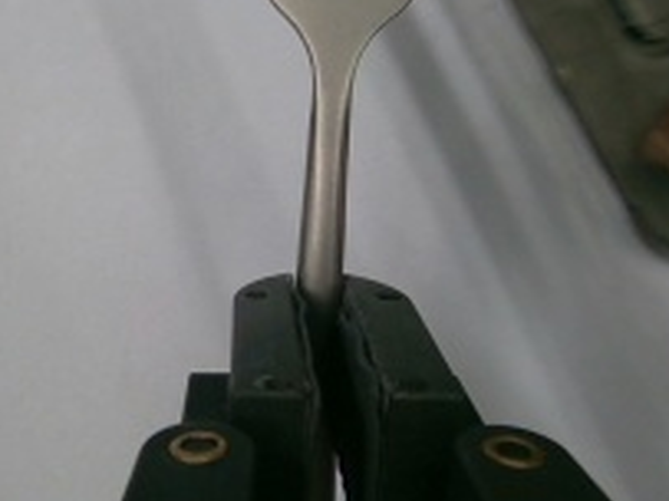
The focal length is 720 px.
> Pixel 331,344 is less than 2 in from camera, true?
No
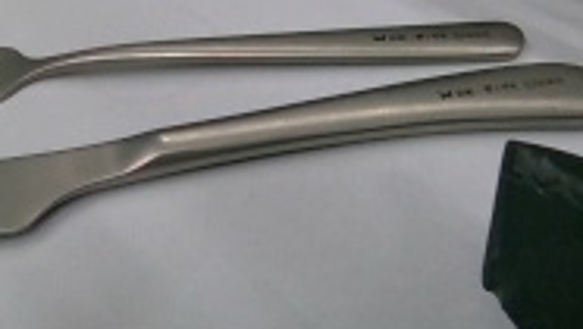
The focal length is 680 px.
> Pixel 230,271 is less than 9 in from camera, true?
Yes
